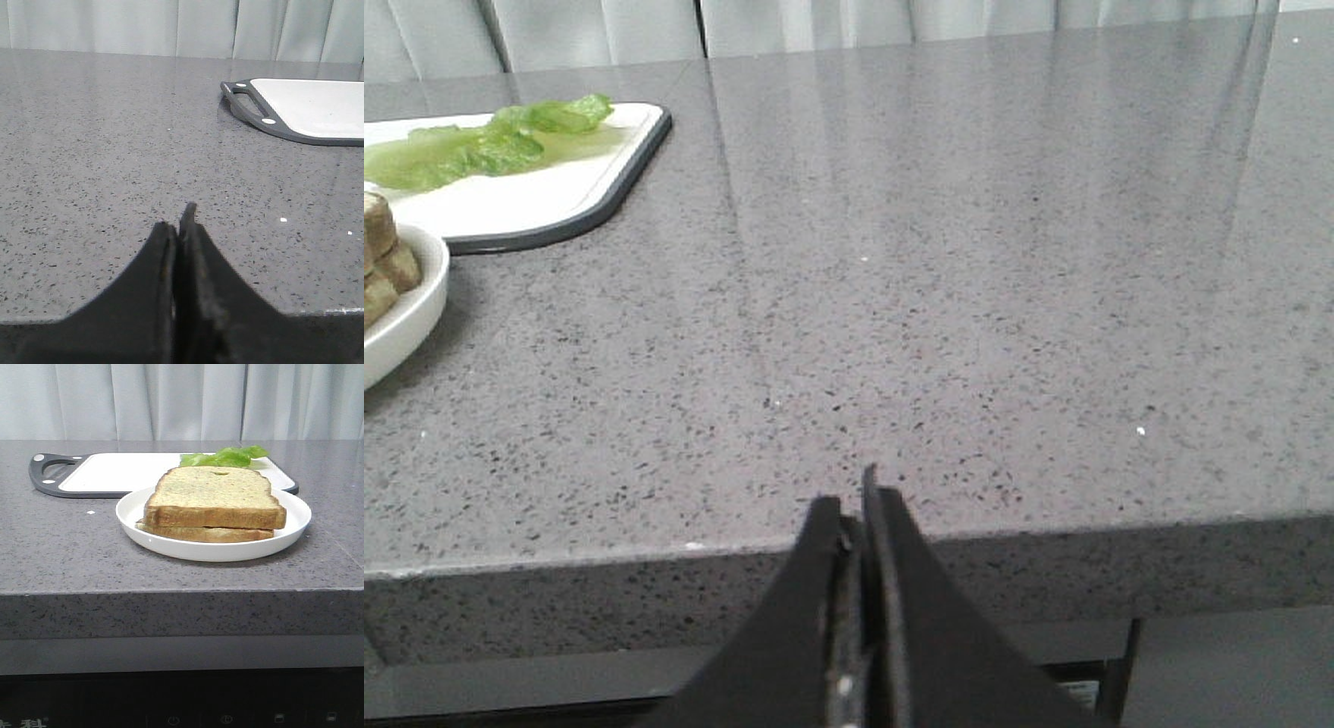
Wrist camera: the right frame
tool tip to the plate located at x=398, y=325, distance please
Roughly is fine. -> From the end effector fingertips to the plate located at x=398, y=325 it is 9 inches.
